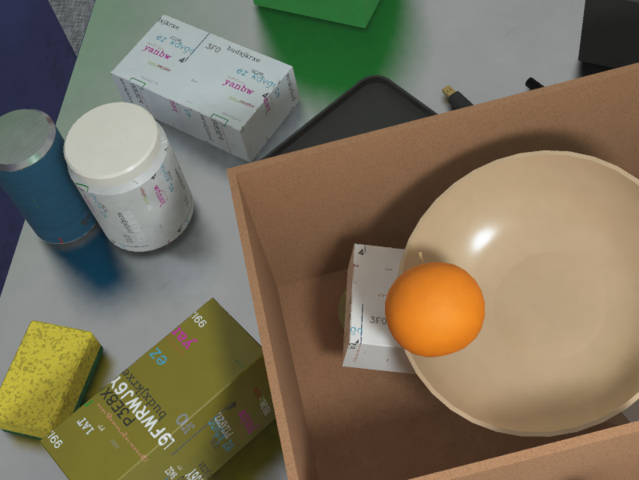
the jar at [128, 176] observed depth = 78.5 cm
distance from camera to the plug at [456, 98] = 90.4 cm
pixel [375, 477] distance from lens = 73.2 cm
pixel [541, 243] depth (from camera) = 69.5 cm
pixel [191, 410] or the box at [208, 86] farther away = The box at [208, 86]
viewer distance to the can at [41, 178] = 80.9 cm
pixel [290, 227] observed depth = 76.3 cm
